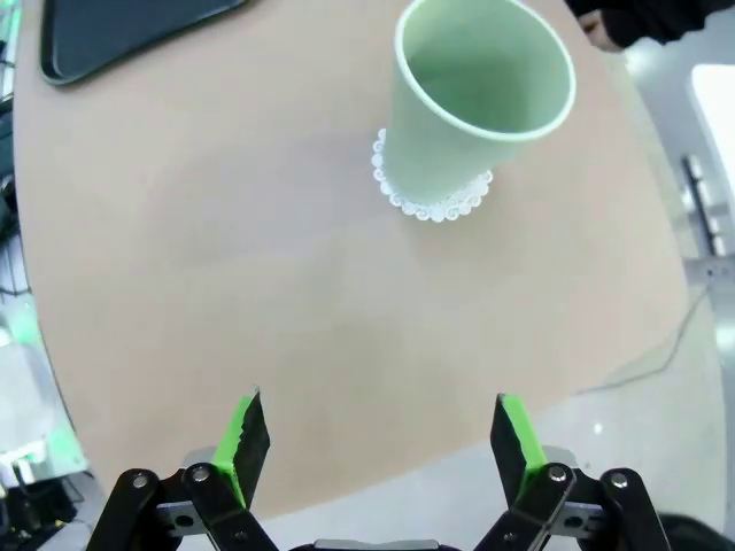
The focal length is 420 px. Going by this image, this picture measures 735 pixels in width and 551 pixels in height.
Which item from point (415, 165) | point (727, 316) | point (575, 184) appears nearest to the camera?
point (415, 165)

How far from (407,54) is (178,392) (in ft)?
0.95

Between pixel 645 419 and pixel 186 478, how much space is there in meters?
1.64

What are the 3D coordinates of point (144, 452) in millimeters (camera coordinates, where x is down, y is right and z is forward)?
(139, -188, 296)

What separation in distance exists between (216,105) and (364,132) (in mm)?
128

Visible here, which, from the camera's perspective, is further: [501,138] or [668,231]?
[668,231]

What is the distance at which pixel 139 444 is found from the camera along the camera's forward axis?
296 mm

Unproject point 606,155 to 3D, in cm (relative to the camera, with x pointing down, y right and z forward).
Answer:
(-12.4, 22.5, 33.6)

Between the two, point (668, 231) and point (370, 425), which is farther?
point (668, 231)

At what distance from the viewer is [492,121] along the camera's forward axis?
10.08 inches

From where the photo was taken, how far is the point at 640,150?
33.9cm

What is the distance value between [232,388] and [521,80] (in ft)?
0.95

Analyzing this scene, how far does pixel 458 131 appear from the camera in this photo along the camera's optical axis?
0.538ft

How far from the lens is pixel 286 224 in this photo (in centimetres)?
31.2

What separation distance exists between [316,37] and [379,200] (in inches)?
6.38

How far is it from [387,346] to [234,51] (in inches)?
11.23

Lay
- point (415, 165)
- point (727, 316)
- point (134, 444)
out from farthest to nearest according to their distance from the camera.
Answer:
point (727, 316)
point (134, 444)
point (415, 165)

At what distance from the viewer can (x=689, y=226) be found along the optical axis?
1355 mm

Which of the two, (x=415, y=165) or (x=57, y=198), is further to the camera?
(x=57, y=198)

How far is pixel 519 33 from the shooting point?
0.593 ft

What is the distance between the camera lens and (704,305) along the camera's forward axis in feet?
4.25

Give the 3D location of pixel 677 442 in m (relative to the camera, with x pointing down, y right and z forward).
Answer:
(0.621, 1.234, 1.261)

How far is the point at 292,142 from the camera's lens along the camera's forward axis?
12.38 inches
